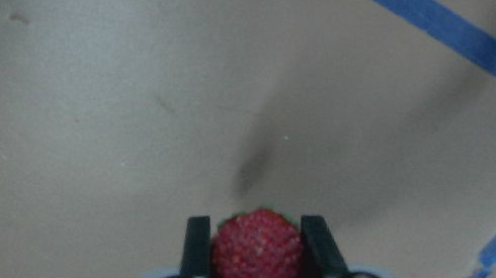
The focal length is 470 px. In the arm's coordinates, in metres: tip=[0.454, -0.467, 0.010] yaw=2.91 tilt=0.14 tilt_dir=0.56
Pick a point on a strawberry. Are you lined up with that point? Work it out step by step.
Strawberry: pixel (258, 267)
Spot straight below the gripper: (255, 246)
Offset right in the picture ≈ 0.002 m
Offset up in the picture ≈ 0.009 m, after correcting for the viewing angle (in raw pixels, the point is below the landing spot)
Picture right, in the arm's axes = (cos(yaw), sin(yaw)) = (cos(2.91), sin(2.91)) = (-0.973, 0.230)
Picture up, in the arm's axes = (-sin(yaw), cos(yaw)) = (-0.230, -0.973)
Move = offset right × picture right + offset up × picture up = 0.002 × (-0.973, 0.230) + 0.009 × (-0.230, -0.973) = (-0.004, -0.008) m
Target = tip + move = (0.454, -0.467) + (-0.004, -0.008) = (0.450, -0.475) m
Length of the move = √((-0.004)² + (-0.008)²) = 0.009 m
Lined up (within 0.02 m)? 0.009 < 0.02, so yes
